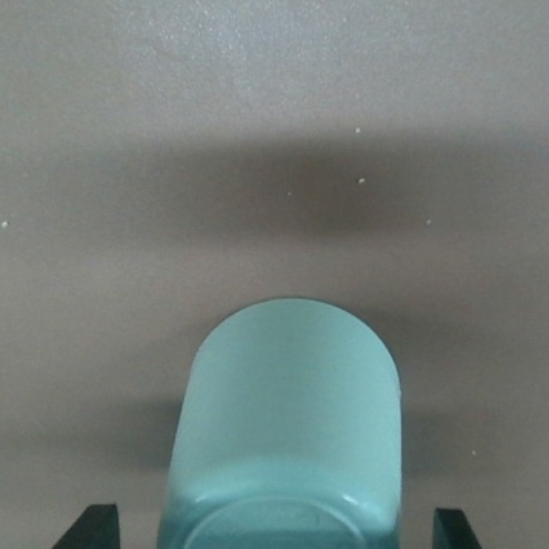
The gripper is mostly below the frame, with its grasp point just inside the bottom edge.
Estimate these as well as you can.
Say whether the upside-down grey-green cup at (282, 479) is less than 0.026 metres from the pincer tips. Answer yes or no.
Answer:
No
